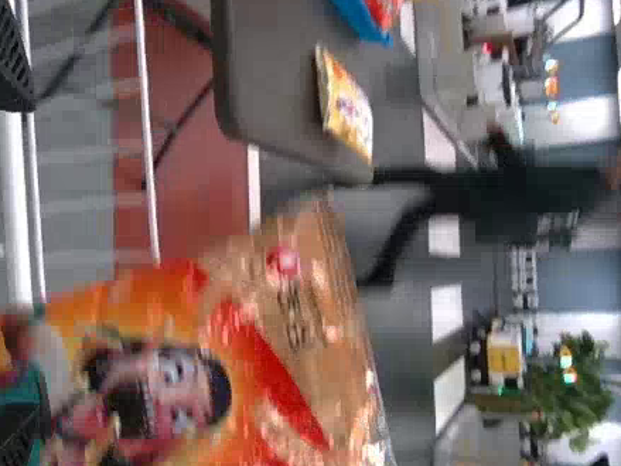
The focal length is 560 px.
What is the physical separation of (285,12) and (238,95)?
275 millimetres

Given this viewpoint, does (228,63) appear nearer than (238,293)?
No

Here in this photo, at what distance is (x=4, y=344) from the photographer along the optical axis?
21.8 centimetres

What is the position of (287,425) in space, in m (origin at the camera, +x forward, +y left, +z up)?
(0.208, 0.009, -0.073)

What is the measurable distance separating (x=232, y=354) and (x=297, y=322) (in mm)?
29

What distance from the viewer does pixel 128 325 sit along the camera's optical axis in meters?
0.22

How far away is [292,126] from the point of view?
1.09 m

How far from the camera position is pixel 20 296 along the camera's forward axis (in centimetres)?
29.4

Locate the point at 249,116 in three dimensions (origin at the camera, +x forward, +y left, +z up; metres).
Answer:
(0.948, 0.104, 0.197)

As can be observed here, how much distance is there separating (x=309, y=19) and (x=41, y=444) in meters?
1.13

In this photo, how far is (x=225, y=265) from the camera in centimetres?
22.4

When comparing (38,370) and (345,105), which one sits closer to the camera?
(38,370)

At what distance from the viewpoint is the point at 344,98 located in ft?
3.92

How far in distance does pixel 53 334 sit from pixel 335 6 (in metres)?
1.28

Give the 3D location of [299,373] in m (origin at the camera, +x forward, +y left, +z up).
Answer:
(0.215, 0.005, -0.055)

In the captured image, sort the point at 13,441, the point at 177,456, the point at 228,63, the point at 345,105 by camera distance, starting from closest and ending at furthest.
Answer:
the point at 13,441 → the point at 177,456 → the point at 228,63 → the point at 345,105

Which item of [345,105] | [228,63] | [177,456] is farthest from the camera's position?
[345,105]

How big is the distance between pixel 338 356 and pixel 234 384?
0.04 m

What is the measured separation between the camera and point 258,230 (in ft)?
0.76

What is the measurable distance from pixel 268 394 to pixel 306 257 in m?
0.06

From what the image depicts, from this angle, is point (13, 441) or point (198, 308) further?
point (198, 308)

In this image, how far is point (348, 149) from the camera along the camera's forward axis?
1.34 metres

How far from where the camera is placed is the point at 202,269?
0.734 ft
